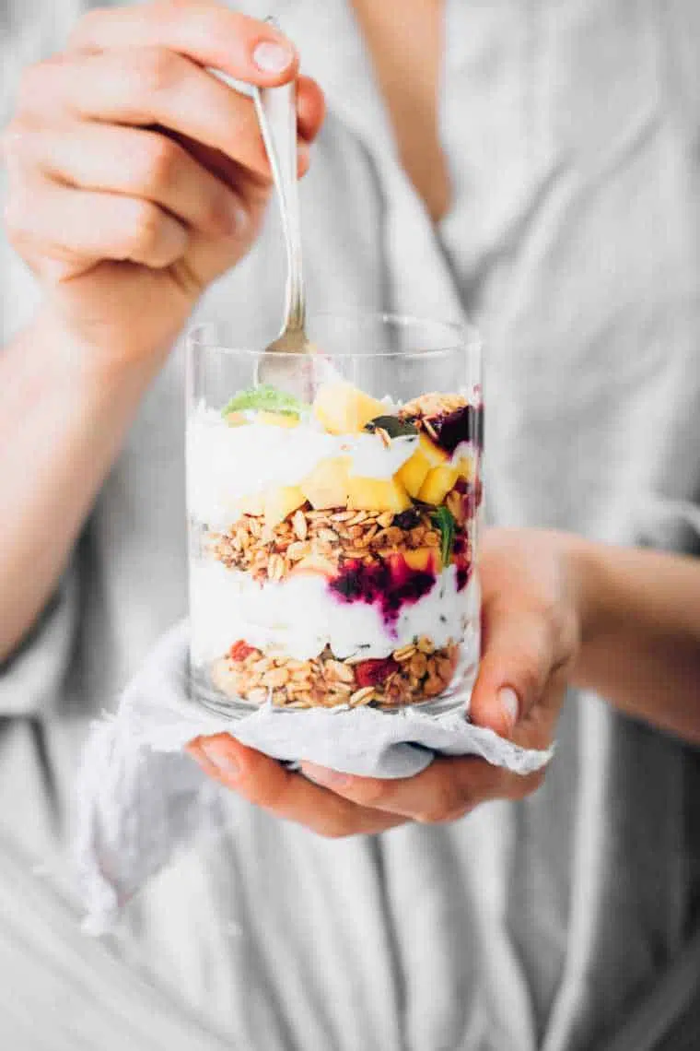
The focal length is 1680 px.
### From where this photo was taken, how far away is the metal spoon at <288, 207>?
48.2 cm

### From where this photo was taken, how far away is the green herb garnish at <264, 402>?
45.4 cm

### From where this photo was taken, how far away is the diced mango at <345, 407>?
44.7 cm

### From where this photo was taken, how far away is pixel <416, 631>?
46.5 cm

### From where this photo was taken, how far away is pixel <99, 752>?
52.6 cm

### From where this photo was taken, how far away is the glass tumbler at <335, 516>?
45.0 cm

